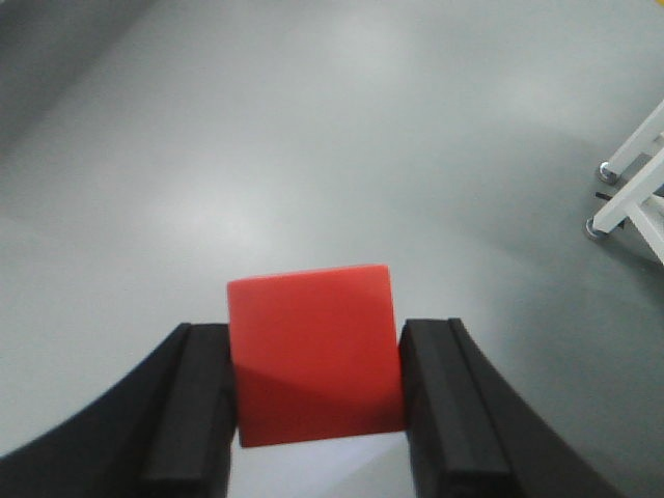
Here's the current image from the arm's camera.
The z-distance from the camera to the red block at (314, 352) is 11.7cm.
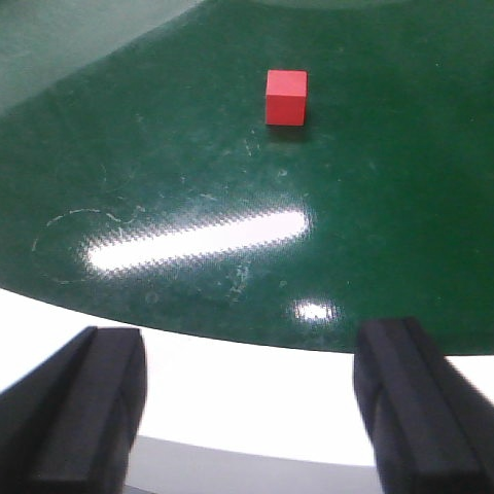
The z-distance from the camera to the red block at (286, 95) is 45.2cm.
